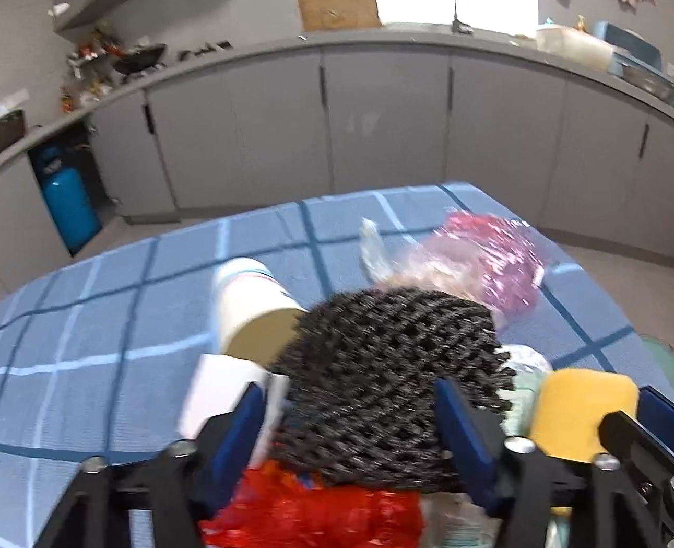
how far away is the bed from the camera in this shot Not in the image.
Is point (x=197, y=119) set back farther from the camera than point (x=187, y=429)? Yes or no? Yes.
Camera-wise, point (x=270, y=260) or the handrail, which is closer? Not visible.
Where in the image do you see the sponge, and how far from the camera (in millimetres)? (x=580, y=409), 99mm
